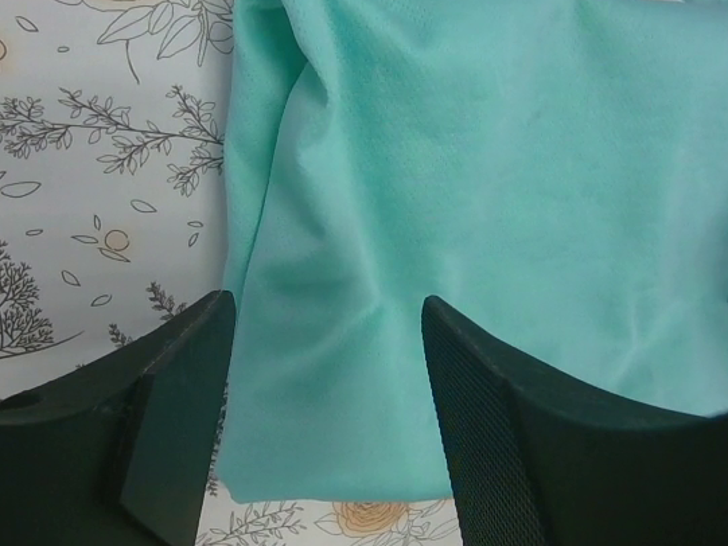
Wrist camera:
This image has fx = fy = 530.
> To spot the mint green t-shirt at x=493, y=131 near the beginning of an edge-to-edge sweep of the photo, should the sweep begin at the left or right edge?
right
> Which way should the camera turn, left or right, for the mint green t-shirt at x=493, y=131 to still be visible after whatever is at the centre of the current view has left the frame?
right
